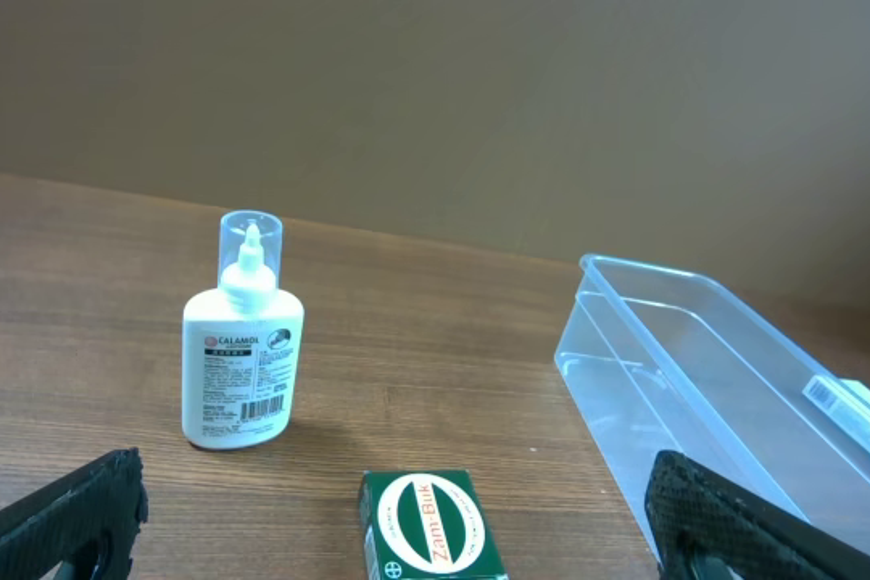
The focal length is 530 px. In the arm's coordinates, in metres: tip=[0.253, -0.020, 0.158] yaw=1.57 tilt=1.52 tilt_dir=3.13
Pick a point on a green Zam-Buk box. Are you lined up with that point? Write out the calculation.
Green Zam-Buk box: at (430, 524)
Going straight down, the gripper lands: below the image
Offset right in the image: about 0.051 m
Offset up in the image: about 0.106 m
Image right, in the arm's axes = (cos(yaw), sin(yaw)) = (cos(1.57), sin(1.57)) = (0.001, 1.000)
Image up, in the arm's axes = (-sin(yaw), cos(yaw)) = (-1.000, 0.001)
Move = offset right * image right + offset up * image up = 0.051 * (0.001, 1.000) + 0.106 * (-1.000, 0.001) = (-0.106, 0.051) m
New position = tip + move = (0.253, -0.020) + (-0.106, 0.051) = (0.147, 0.031) m
Distance to move = sqrt((-0.106)^2 + 0.051^2) = 0.118 m
Lined up (within 0.02 m)? 0.118 >= 0.02, so no
